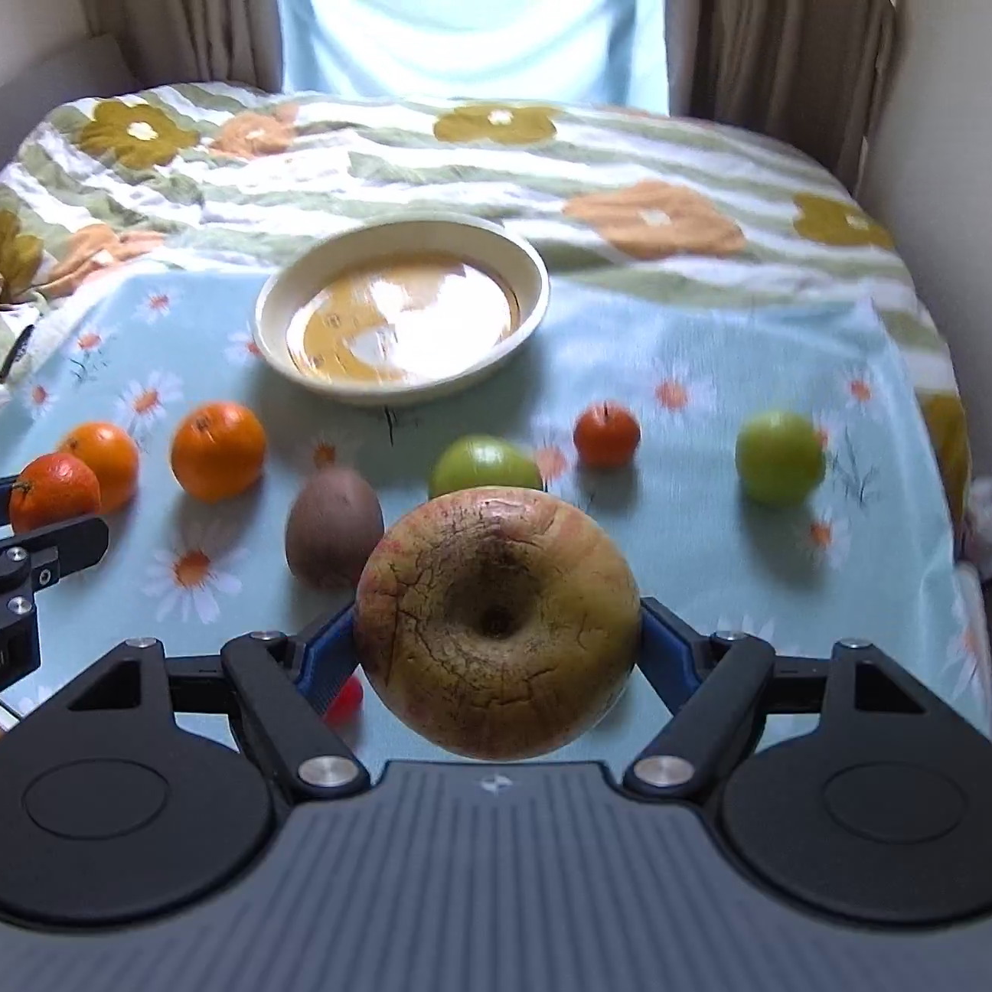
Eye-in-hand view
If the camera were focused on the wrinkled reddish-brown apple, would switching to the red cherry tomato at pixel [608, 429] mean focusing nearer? No.
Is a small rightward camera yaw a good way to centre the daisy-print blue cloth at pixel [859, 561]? Yes.
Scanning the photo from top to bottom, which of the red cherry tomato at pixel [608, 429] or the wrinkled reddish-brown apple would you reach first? The red cherry tomato.
